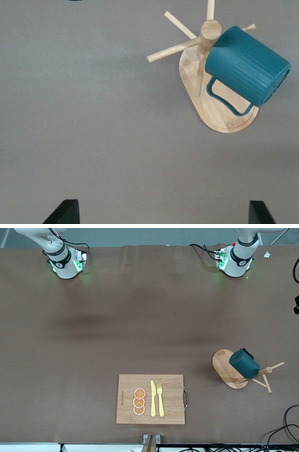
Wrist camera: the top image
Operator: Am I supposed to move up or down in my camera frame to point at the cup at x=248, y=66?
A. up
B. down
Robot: A. up
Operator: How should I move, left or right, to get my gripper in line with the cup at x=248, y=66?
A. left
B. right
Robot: B. right
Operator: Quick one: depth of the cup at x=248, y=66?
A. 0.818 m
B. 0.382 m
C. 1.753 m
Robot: B. 0.382 m
